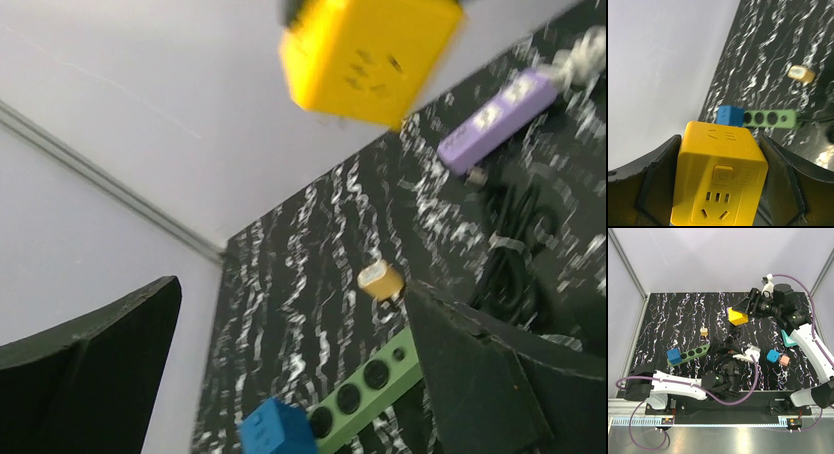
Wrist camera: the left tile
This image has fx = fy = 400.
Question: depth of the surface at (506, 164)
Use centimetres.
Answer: 53.9 cm

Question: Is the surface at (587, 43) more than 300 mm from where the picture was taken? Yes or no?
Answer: Yes

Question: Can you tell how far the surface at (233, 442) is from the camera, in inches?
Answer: 23.1 in

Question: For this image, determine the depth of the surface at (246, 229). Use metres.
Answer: 0.956 m

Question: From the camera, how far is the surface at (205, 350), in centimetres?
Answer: 78.2 cm

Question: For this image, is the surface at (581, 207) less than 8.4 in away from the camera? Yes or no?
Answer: No

